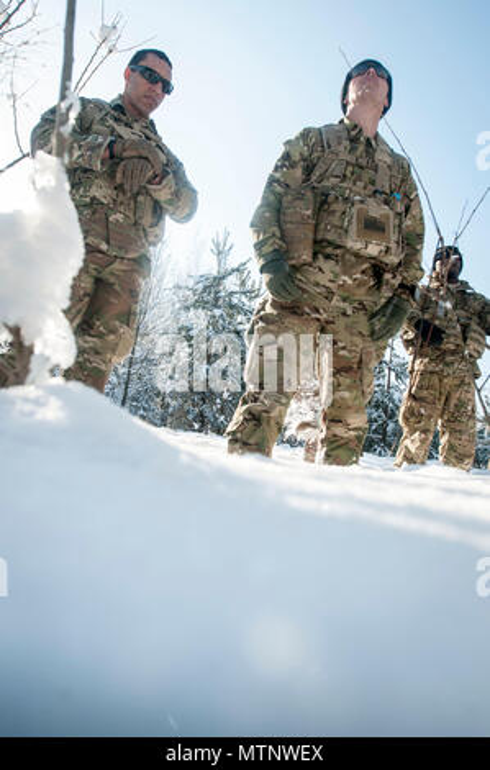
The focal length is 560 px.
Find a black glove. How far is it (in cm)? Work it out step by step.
Location: (279, 279)
Edge pixels: (269, 258), (290, 300)
Size in pixels = √((290 - 269)² + (300 - 258)²) = 47 px
True size ≈ 18.3 cm
Distance = focal length × true size / size in pixels = 560 × 18.3 / 47 = 218.0 cm
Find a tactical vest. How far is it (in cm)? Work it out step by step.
Location: (346, 203)
Edge pixels: (294, 262), (394, 153)
Size in pixels = √((394 - 294)² + (262 - 153)²) = 148 px
True size ≈ 62.5 cm
Distance = focal length × true size / size in pixels = 560 × 62.5 / 148 = 236.5 cm
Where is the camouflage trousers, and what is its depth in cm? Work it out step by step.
Location: (343, 389)
Edge pixels: (269, 456), (336, 310)
Size in pixels = √((336 - 269)² + (456 - 310)²) = 161 px
True size ≈ 64.5 cm
Distance = focal length × true size / size in pixels = 560 × 64.5 / 161 = 224.3 cm
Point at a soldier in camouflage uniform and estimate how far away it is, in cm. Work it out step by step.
Location: (335, 266)
Edge pixels: (318, 459), (371, 63)
Size in pixels = √((371 - 318)² + (459 - 63)²) = 400 px
True size ≈ 167.6 cm
Distance = focal length × true size / size in pixels = 560 × 167.6 / 400 = 234.6 cm
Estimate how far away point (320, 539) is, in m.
0.78
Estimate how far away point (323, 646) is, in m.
0.72
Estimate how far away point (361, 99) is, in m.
2.46
